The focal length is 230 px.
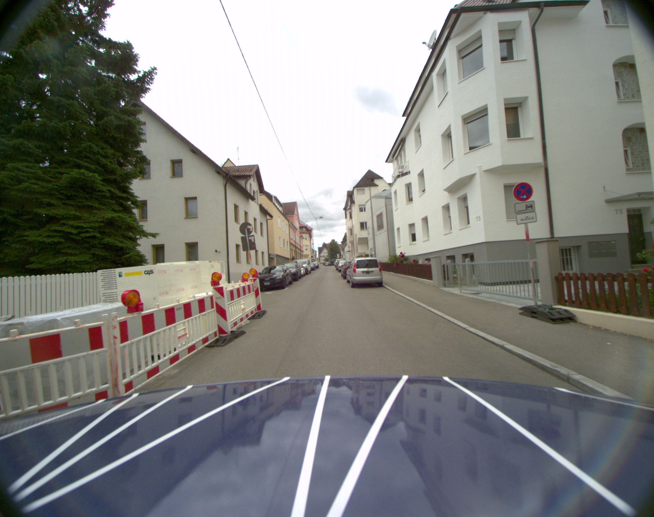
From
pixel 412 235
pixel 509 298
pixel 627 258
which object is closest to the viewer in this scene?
pixel 509 298

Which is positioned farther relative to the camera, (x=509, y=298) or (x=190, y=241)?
(x=190, y=241)

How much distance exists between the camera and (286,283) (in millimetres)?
14738

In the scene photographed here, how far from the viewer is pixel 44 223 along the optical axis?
6.63 metres

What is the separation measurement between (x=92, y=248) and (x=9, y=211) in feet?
6.26

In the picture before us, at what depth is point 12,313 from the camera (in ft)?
16.4

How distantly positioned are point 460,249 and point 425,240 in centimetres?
450

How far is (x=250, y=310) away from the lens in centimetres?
657

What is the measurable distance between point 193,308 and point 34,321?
4175mm

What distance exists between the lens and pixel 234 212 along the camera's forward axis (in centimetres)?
1621

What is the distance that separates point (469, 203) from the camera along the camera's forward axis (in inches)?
410

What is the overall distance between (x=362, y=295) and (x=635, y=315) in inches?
282

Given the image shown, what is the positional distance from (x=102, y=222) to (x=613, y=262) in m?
18.9

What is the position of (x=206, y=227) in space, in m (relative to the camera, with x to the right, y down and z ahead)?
(-7.65, -2.13, 14.46)

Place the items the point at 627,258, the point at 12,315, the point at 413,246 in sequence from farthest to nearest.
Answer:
the point at 413,246, the point at 627,258, the point at 12,315

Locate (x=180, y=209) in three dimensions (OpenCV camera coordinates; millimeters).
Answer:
(-9377, -3266, 14514)

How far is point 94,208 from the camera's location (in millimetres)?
7348

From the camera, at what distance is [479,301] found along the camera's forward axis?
7.49m

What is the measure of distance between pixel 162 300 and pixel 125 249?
4871mm

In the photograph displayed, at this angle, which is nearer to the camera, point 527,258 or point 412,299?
point 412,299

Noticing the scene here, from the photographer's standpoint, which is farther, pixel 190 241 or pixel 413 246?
pixel 413 246

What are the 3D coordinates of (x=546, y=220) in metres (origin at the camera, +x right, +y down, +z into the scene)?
(9.06, -1.68, 9.52)

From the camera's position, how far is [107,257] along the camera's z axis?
728cm
